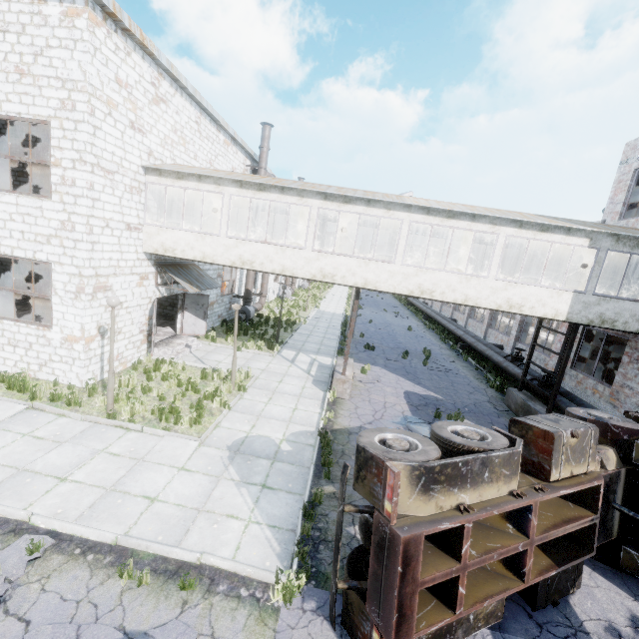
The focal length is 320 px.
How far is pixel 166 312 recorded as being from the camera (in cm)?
1967

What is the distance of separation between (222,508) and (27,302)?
736 inches

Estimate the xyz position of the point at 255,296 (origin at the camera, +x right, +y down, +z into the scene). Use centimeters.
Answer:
(-560, -204, 2778)

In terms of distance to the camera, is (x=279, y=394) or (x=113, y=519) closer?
(x=113, y=519)

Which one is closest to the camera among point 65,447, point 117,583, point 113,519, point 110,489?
point 117,583

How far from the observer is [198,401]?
33.0 ft

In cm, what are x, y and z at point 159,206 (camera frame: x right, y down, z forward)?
(-637, -450, 1270)

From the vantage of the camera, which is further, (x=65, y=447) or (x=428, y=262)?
(x=428, y=262)

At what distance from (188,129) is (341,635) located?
16799 mm

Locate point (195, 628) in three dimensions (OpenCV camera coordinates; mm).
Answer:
(-1758, 4371, 4520)

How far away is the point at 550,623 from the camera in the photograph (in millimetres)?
5355

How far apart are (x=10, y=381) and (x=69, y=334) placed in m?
2.29

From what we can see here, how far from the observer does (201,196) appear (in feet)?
49.3

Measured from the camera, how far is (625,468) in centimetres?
629

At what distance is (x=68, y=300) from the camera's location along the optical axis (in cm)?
996

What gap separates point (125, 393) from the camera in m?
9.98

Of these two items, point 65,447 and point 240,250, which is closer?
point 65,447

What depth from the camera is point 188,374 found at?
12.3 metres

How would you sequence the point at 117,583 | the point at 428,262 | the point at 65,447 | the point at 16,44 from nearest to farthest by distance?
the point at 117,583 → the point at 65,447 → the point at 16,44 → the point at 428,262

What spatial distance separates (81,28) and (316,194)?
7540mm

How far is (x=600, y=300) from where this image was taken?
35.1 feet

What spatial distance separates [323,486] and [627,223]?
16583 millimetres

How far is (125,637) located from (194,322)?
43.7ft
